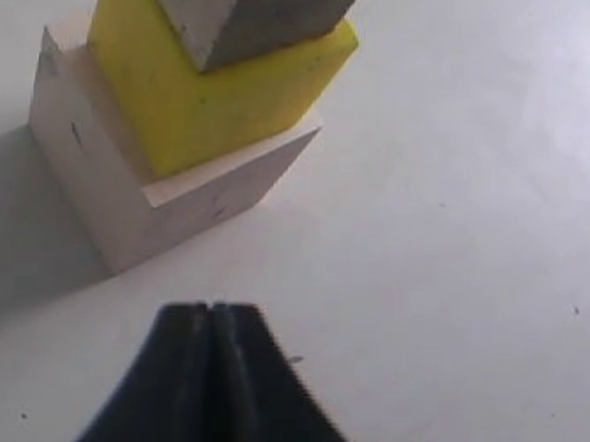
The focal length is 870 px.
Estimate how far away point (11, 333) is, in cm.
34.4
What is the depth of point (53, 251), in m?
0.364
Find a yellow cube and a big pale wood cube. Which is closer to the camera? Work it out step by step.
Yellow cube: pixel (189, 115), depth ≈ 26.3 cm
Big pale wood cube: pixel (241, 0), depth ≈ 22.3 cm
Compare the depths: 22.3 < 26.3
Answer: big pale wood cube
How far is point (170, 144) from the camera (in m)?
0.282
